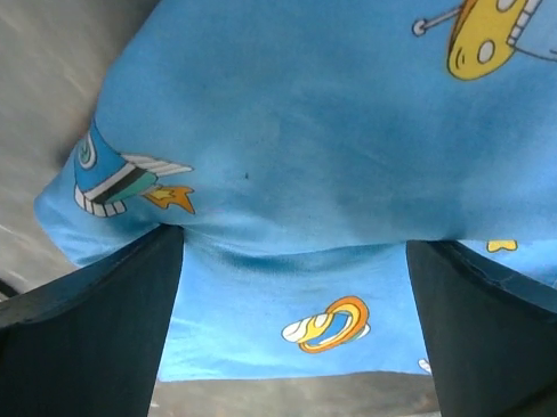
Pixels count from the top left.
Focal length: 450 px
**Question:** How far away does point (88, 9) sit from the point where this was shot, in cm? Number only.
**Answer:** 9.1

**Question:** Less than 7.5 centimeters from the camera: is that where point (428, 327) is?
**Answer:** no

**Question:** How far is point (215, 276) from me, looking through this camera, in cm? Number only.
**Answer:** 15.5

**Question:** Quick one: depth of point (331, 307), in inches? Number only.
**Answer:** 6.7

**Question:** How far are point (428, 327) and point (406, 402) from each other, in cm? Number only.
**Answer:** 25.5

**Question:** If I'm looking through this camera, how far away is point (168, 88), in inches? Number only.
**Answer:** 3.8

